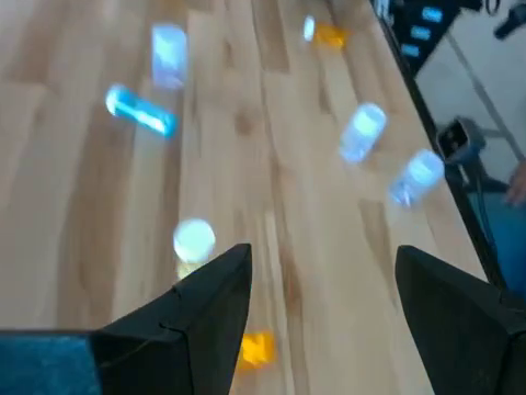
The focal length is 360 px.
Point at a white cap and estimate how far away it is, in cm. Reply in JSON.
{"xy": [194, 237], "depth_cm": 24.1}
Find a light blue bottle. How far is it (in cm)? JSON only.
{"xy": [126, 105], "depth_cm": 34.0}
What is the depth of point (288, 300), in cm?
30.5
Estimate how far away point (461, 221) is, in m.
0.422
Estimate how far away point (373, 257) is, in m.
0.355
